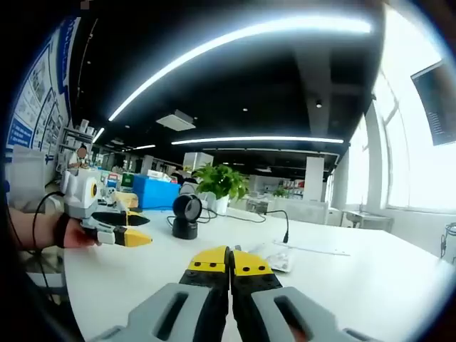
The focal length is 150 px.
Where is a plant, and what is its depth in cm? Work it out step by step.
Position in the image: (222, 181)
Opposite edges: (201, 181), (245, 181)
Span in the image = 245 - 201 = 44 px
Physical span: about 27.5 cm
Depth = focal length * physical span / span in the image = 150 * 27.5 / 44 = 93.8 cm
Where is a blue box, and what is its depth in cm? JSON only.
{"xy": [157, 195], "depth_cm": 66.3}
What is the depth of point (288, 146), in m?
4.626
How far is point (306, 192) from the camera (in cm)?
489.0
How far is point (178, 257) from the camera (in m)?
0.288
